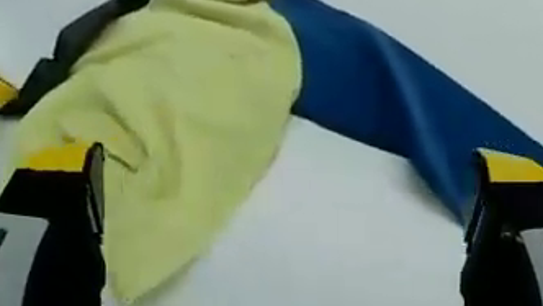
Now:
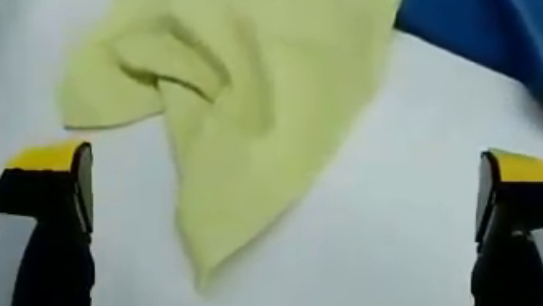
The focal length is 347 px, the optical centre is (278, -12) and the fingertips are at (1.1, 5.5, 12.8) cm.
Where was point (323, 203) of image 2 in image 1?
[224, 258]
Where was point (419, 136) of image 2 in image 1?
[310, 205]
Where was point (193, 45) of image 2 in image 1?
[119, 121]
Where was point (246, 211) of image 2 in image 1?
[159, 260]
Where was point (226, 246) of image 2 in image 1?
[143, 285]
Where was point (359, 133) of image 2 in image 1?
[256, 201]
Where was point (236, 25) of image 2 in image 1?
[155, 106]
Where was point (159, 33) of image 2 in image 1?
[91, 109]
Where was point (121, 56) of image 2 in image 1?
[61, 127]
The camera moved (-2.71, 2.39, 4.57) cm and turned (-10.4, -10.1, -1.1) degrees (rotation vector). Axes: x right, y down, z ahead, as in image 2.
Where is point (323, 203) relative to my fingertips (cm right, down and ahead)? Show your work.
In image 1: (224, 258)
Lens distortion: too large to triangulate
Depth ≈ 16.5 cm
Right of the camera ≈ 2.5 cm
Down from the camera ≈ 11.9 cm
From the fingertips = (right, down, depth) - fingertips = (2.5, 11.9, 16.5) - (1.1, 5.5, 12.8) = (1.4, 6.4, 3.7) cm
Is that point where the fingertips would close? no
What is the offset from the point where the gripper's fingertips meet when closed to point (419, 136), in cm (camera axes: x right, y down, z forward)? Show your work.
In image 1: (310, 205)
Lens distortion: too large to triangulate
Depth ≈ 18.3 cm
Right of the camera ≈ 8.5 cm
Down from the camera ≈ 8.9 cm
From the fingertips = (right, down, depth) - fingertips = (8.5, 8.9, 18.3) - (1.1, 5.5, 12.8) = (7.4, 3.4, 5.5) cm
Is that point where the fingertips would close? no
